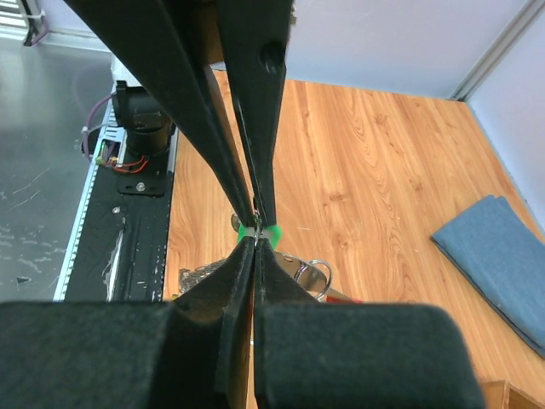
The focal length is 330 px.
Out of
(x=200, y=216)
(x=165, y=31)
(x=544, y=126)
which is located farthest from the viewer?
(x=544, y=126)

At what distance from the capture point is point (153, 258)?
465 millimetres

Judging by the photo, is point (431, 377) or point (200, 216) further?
point (200, 216)

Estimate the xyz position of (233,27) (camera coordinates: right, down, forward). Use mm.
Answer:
(-10, -46, 88)

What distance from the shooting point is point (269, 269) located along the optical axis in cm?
10.4

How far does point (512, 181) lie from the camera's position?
0.72 metres

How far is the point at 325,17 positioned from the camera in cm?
70.5

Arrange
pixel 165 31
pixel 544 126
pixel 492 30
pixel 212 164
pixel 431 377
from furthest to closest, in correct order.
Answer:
pixel 492 30
pixel 544 126
pixel 212 164
pixel 165 31
pixel 431 377

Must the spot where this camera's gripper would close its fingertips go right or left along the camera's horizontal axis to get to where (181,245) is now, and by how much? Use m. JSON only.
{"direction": "left", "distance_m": 0.122}

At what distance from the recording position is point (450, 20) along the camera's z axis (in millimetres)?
730

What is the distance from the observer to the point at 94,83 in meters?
0.63

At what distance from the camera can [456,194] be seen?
26.00 inches

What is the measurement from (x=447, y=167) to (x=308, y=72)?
39.1 centimetres

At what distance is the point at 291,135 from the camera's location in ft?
2.15

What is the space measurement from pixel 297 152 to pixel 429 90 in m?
0.50

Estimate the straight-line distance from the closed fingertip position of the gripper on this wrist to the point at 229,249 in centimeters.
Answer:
35.5

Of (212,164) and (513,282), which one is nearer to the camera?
(212,164)

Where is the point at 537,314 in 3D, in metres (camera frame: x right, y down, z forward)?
(0.417, 0.175, 0.510)

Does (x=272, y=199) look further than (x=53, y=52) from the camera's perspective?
No

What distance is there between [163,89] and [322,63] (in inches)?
30.54

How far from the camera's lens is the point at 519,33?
2.426 ft

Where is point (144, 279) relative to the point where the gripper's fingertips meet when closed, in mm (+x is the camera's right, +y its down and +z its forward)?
(-163, 85, 297)

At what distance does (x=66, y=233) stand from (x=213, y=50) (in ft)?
1.49

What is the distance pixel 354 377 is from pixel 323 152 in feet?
2.09

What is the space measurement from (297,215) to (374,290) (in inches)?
6.65

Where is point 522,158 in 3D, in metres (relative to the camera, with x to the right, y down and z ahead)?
(0.558, -0.096, 0.724)

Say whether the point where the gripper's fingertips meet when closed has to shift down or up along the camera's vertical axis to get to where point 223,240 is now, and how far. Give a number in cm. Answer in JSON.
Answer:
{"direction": "down", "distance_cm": 3.9}
